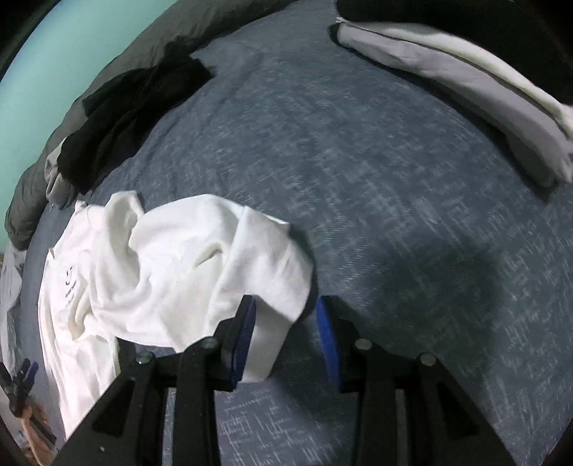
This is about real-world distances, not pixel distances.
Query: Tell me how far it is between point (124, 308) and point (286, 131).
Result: Just about 22.5 cm.
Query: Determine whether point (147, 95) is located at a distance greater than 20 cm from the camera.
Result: yes
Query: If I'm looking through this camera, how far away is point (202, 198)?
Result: Point (202, 198) sits about 14.9 cm away.
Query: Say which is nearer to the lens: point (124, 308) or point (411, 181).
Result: Should be point (411, 181).
